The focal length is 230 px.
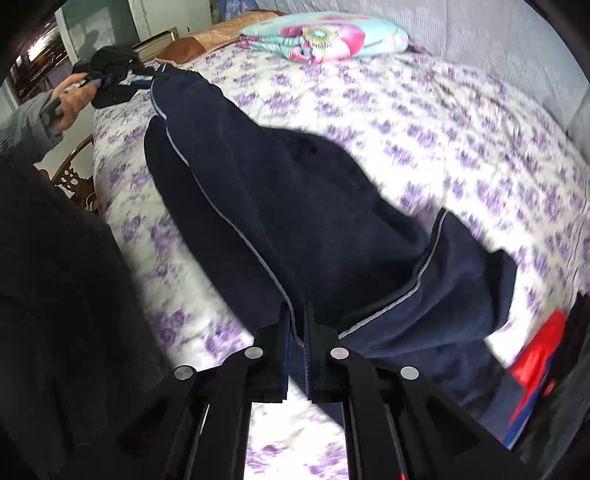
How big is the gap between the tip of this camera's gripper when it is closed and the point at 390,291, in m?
0.103

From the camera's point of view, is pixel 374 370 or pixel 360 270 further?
pixel 360 270

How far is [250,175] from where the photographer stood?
0.793 ft

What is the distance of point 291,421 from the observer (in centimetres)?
16.6

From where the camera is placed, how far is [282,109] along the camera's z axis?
0.359m

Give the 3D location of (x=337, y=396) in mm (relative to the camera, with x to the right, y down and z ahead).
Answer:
(14, 48, 63)

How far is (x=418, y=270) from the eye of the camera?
19.5 centimetres

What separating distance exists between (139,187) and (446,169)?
50.3 cm

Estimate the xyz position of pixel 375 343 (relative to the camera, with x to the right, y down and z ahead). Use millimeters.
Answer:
(66, 76, 170)

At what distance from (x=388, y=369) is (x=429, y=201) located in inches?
10.69

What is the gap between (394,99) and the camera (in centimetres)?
38.2

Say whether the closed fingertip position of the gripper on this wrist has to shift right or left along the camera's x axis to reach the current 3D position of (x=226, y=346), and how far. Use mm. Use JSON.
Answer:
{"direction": "left", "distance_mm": 66}

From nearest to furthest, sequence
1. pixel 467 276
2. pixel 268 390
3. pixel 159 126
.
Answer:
pixel 268 390
pixel 467 276
pixel 159 126

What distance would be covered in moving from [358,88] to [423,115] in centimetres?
15.5

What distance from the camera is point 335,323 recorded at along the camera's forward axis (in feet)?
0.598

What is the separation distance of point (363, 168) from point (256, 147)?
0.471 ft

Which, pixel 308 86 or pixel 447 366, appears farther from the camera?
pixel 308 86

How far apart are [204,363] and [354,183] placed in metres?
0.256

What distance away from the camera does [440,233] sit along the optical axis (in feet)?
0.703

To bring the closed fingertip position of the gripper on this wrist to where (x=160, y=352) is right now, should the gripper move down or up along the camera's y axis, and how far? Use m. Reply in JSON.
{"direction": "down", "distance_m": 0.067}

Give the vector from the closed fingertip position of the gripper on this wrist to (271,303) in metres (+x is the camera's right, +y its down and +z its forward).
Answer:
(-0.024, 0.011, 0.073)

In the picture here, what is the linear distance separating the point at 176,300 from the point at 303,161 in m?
0.216

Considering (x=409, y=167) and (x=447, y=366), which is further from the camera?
(x=409, y=167)

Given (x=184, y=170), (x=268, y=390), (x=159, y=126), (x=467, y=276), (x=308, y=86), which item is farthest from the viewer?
(x=308, y=86)

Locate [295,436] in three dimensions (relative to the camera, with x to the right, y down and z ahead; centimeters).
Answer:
(0.0, 17.1, 15.9)

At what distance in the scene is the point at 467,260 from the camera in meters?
0.195

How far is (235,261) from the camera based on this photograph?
0.720 feet
